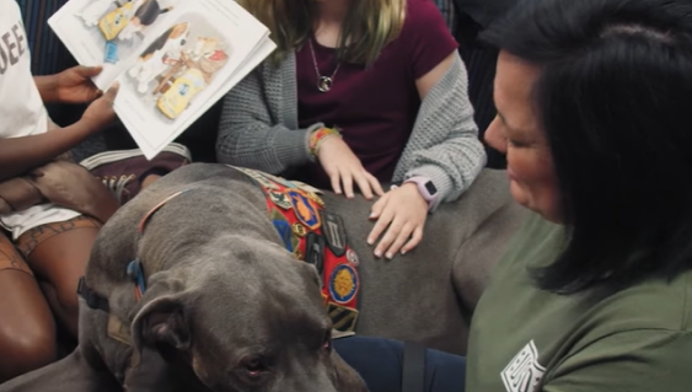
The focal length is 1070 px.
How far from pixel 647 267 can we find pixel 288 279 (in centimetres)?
57

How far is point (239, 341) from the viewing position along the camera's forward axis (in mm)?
1503

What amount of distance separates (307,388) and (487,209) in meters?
0.80

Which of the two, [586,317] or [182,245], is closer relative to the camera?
[586,317]

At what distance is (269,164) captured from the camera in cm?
224

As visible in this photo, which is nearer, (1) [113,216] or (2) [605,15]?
(2) [605,15]

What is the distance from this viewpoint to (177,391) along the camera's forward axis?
1.77 m

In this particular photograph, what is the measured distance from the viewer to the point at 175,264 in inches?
64.4

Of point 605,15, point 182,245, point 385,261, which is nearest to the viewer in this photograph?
point 605,15

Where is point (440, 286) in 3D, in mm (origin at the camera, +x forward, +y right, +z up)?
(2113, 182, -176)

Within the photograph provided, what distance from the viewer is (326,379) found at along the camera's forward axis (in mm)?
1556

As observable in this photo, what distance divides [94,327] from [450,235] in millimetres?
723

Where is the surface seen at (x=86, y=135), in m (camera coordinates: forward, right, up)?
(2.13, -0.53, 0.12)

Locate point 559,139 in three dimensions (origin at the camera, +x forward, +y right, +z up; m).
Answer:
(1.15, 0.22, 0.06)

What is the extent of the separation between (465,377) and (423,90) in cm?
85

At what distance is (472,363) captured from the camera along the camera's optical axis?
1.44 meters

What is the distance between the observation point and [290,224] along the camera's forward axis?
187cm

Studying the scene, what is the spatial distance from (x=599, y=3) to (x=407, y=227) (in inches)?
38.5

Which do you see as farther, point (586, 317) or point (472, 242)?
point (472, 242)

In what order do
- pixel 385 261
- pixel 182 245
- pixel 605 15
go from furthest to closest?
1. pixel 385 261
2. pixel 182 245
3. pixel 605 15

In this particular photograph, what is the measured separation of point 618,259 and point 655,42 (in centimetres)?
24

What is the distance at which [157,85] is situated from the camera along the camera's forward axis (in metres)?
2.22

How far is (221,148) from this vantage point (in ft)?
7.53
